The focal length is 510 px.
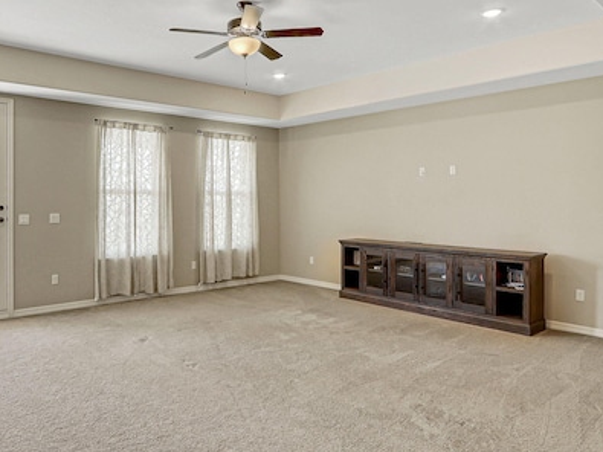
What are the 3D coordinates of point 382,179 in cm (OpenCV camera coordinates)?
(104, -63, 687)

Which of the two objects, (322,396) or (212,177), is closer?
(322,396)

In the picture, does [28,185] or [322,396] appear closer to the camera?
[322,396]

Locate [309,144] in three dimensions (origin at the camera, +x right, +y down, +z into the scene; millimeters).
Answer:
(96, -1255, 7720)

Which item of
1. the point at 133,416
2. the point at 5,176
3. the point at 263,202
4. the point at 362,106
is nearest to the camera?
the point at 133,416

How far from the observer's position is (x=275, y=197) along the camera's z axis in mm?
8170

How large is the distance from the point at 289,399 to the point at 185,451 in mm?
904

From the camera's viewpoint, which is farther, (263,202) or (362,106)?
(263,202)

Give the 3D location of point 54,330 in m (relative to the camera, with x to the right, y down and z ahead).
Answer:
(-2.45, 1.04, 4.80)

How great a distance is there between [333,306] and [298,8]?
3.63m

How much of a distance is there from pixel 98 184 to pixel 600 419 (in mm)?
5177

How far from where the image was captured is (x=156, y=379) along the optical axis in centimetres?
364

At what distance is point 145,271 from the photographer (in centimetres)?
640

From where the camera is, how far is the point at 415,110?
6474 mm

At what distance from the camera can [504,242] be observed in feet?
19.2

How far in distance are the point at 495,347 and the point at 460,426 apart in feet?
5.95

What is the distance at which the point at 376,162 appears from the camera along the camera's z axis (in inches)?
273

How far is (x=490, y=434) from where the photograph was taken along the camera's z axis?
3.06 metres

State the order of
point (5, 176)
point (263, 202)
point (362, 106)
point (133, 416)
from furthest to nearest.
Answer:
point (263, 202)
point (362, 106)
point (5, 176)
point (133, 416)

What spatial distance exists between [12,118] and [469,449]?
16.9 ft

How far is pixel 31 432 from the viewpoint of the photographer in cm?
276

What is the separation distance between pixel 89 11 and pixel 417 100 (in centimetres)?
380

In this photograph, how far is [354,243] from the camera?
6639mm
